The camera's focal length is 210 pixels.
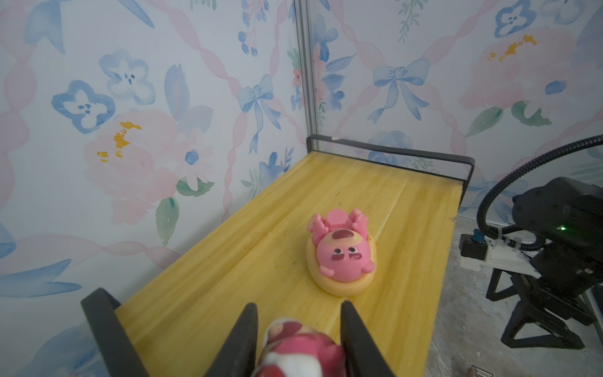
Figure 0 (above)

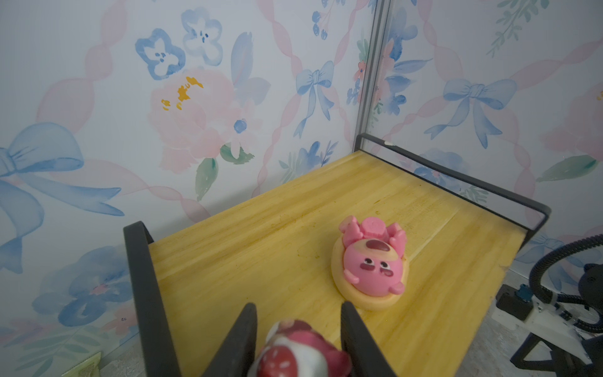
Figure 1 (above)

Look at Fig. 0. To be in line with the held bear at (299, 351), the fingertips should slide 0.1 centimeters to the right.
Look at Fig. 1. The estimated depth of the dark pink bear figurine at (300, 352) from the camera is 6.9 centimeters.
